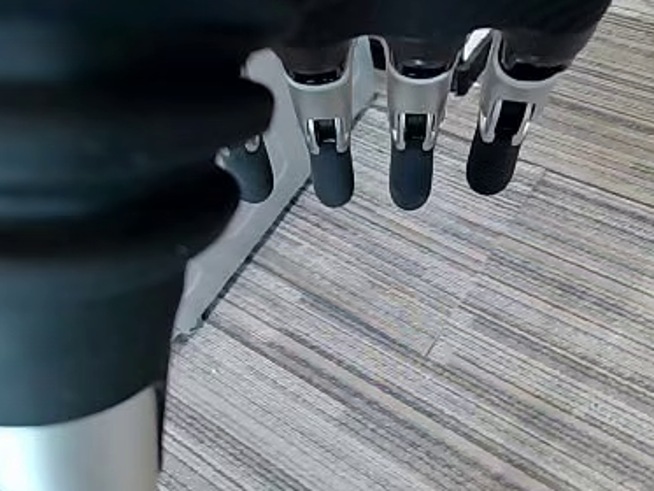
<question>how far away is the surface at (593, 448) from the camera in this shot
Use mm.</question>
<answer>The depth is 539 millimetres.</answer>
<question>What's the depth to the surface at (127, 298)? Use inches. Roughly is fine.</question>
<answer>I'd say 3 inches.</answer>
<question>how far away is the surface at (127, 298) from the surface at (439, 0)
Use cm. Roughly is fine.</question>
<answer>roughly 6 centimetres</answer>
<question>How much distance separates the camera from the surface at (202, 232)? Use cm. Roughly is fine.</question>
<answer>7 centimetres or so.</answer>
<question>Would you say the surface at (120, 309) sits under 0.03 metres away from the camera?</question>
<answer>nope</answer>
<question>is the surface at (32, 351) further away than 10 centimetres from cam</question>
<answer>nope</answer>
